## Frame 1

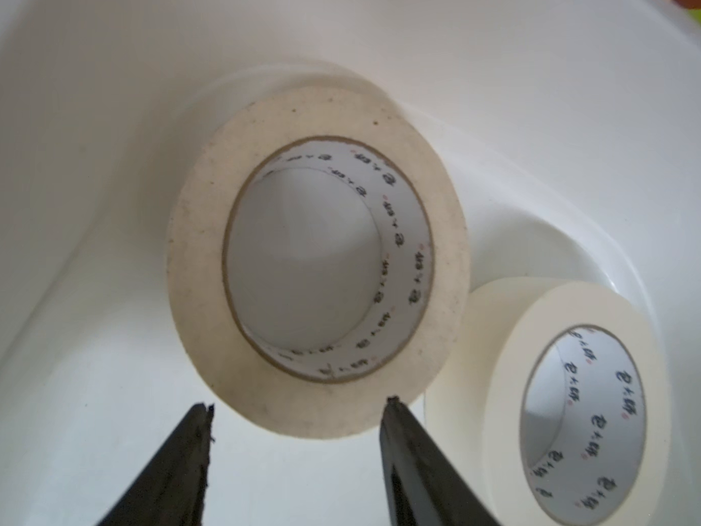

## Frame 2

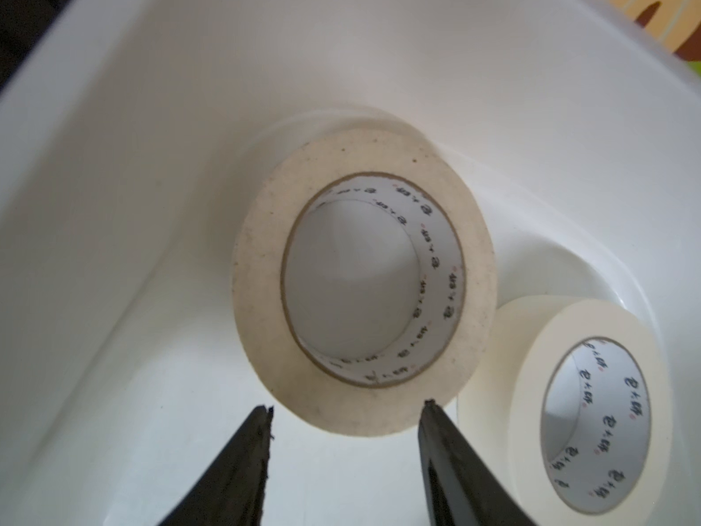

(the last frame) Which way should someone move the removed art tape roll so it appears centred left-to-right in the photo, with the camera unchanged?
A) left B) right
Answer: A) left
